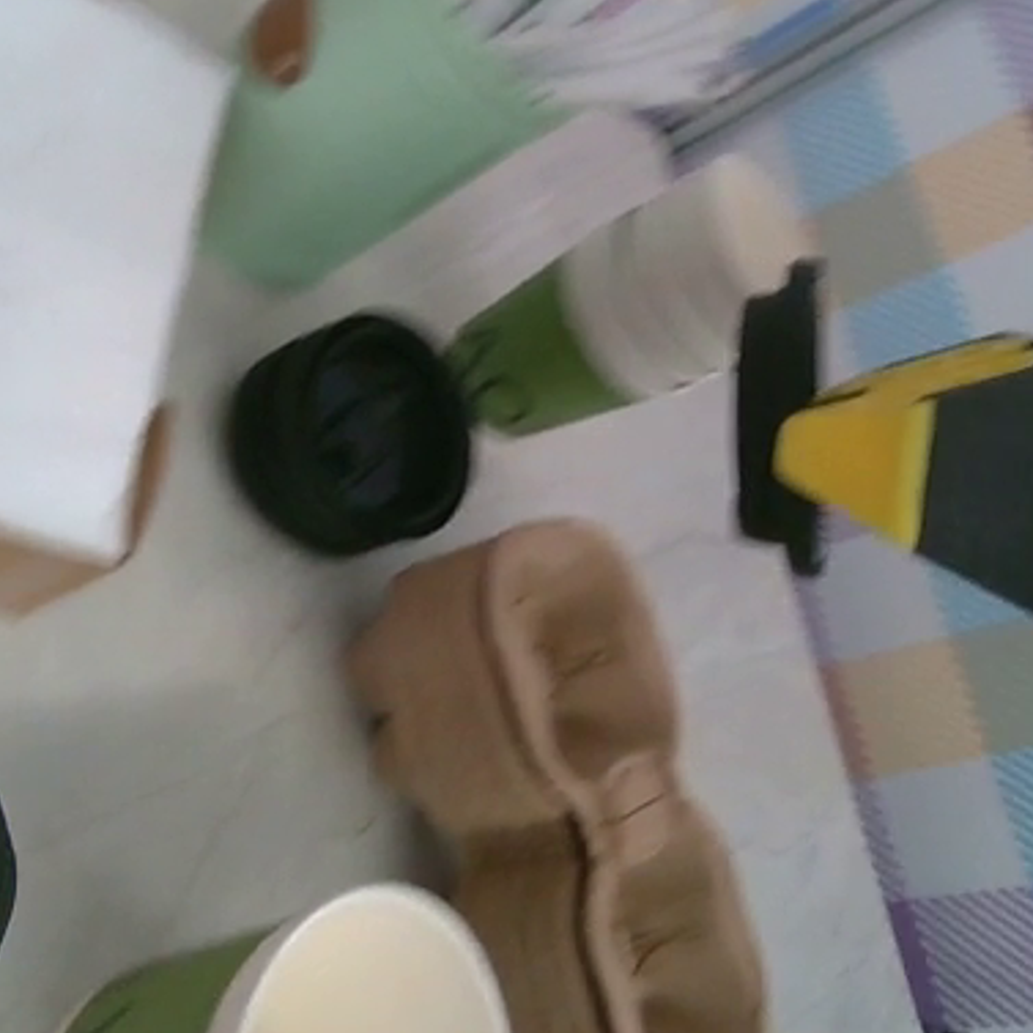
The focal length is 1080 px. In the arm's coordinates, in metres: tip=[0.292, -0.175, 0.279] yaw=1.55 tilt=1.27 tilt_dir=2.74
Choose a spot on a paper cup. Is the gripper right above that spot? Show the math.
Paper cup: at (352, 1006)
Going straight down, the gripper lands: left of the picture
Error right in the picture ~ 0.124 m
Error up in the picture ~ 0.013 m
Picture right, in the arm's axes = (cos(yaw), sin(yaw)) = (cos(1.55), sin(1.55)) = (0.021, 1.000)
Picture up, in the arm's axes = (-sin(yaw), cos(yaw)) = (-1.000, 0.021)
Move = error right * picture right + error up * picture up = 0.124 * (0.021, 1.000) + 0.013 * (-1.000, 0.021) = (-0.010, 0.124) m
New position = tip + move = (0.292, -0.175) + (-0.010, 0.124) = (0.282, -0.051) m
Distance to move = sqrt((-0.010)**2 + 0.124**2) = 0.124 m
Lined up (within 0.02 m)? 0.124 >= 0.02, so no
